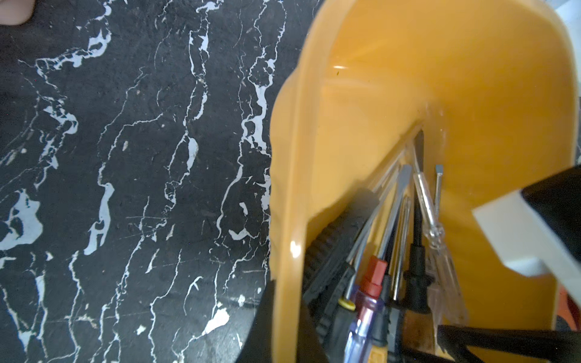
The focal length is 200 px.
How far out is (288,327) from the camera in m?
0.06

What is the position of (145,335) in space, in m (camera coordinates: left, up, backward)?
(0.104, -0.110, -0.150)

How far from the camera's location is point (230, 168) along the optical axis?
0.582 ft

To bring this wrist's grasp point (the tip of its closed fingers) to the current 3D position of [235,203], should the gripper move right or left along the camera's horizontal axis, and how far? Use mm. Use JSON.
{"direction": "left", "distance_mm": 43}

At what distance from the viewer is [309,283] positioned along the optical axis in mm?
116

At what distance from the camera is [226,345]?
156mm

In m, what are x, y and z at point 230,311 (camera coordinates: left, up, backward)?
(0.044, -0.099, -0.159)

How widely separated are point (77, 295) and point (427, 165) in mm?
281

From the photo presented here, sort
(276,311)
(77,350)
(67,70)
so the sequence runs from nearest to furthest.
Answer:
(276,311) → (77,350) → (67,70)

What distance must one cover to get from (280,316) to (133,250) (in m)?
0.15

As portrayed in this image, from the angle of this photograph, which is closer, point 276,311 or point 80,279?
point 276,311

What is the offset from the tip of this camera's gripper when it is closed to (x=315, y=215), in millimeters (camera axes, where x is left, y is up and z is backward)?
(-20, 26, -47)

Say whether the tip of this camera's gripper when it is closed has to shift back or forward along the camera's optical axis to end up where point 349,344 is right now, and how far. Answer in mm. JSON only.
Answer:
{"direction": "forward", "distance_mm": 33}

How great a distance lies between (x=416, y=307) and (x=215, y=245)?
15.6cm

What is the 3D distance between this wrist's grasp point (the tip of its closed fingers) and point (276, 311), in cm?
3.5

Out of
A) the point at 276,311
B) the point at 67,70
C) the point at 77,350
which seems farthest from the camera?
the point at 67,70

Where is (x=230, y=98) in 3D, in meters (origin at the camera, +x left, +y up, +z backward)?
(0.051, 0.068, -0.188)

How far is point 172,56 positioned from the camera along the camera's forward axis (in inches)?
7.40

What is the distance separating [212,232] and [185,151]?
6.9cm

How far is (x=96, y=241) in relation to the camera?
15.6 cm

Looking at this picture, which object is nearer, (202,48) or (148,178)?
(148,178)

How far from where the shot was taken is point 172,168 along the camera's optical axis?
172 mm

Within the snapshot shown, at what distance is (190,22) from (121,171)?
0.477 ft

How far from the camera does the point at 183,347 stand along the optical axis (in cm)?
15.2

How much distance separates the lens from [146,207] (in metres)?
0.16

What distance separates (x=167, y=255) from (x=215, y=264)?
0.04 m
